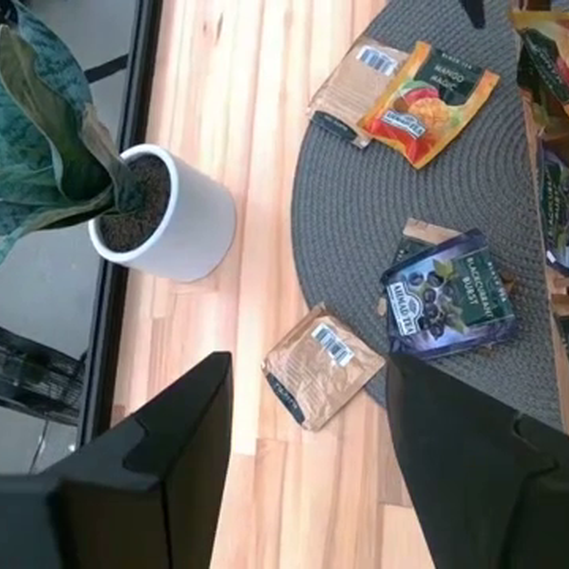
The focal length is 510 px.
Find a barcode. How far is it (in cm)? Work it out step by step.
Pixel: (326, 337)
Edges: (316, 327), (348, 362)
Size in the image = √((348 − 316)² + (362 − 327)²) = 47 px
True size ≈ 3.1 cm
Distance from the camera = focal length × true size / size in the image = 510 × 3.1 / 47 = 33.6 cm
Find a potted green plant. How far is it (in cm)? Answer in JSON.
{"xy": [33, 157], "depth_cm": 31.5}
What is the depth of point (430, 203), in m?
0.33
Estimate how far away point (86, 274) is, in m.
1.86
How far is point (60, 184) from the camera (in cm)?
29.8
